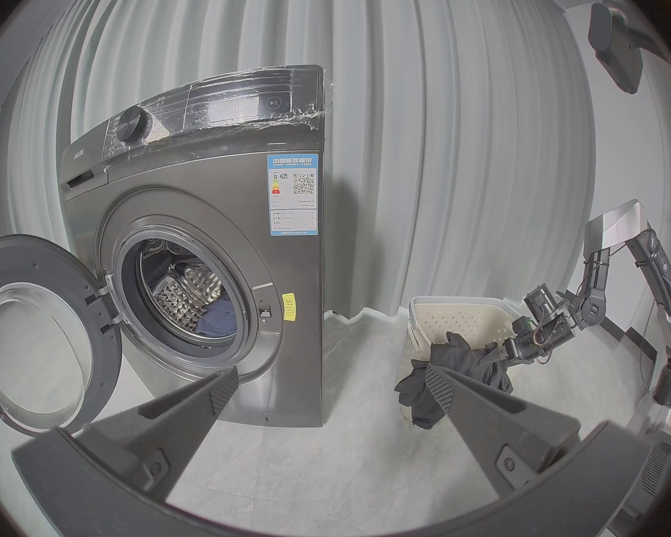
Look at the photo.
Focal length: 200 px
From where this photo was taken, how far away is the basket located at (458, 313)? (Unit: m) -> 0.630 m.
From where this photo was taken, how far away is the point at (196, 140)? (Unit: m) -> 0.208 m.
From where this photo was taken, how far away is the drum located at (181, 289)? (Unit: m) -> 0.609 m.
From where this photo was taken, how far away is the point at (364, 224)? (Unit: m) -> 0.861 m.
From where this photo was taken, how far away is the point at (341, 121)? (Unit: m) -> 0.707 m.
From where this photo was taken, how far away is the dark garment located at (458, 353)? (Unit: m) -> 0.370 m.
